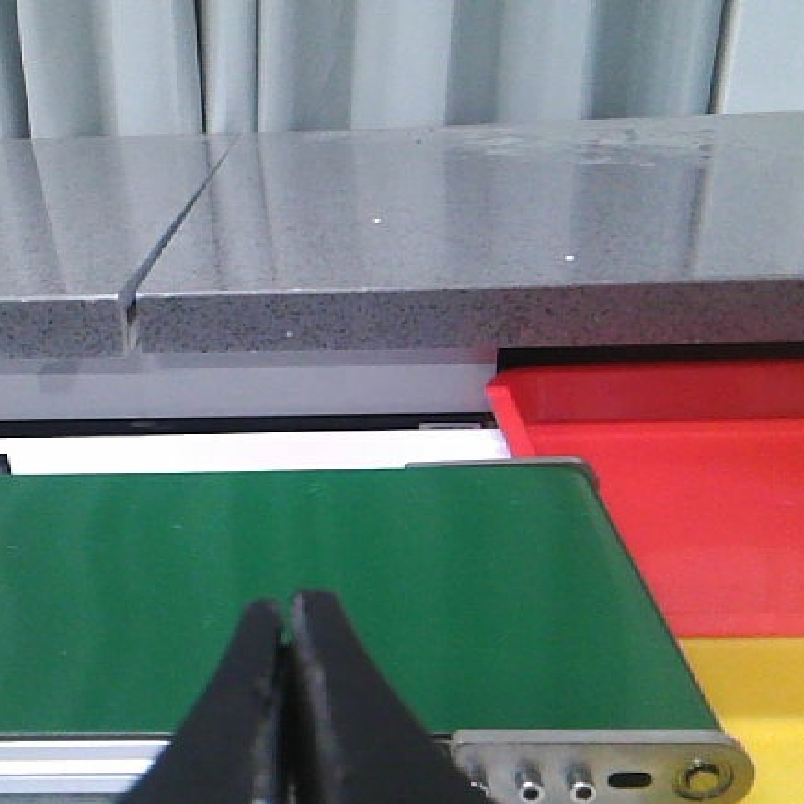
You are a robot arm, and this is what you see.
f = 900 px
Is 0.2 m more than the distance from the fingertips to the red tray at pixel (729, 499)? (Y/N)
N
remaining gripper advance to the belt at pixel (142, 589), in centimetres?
17.9 cm
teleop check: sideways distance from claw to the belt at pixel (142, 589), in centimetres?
5.3 cm left
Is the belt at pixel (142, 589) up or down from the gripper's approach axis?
Down
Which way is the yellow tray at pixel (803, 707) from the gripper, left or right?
Right
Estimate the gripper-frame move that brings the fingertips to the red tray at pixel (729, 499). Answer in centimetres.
22.9 cm right / 13.5 cm down / 33.7 cm forward
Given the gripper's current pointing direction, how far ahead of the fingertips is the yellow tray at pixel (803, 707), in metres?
0.182 m
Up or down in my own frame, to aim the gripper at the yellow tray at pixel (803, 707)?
Down
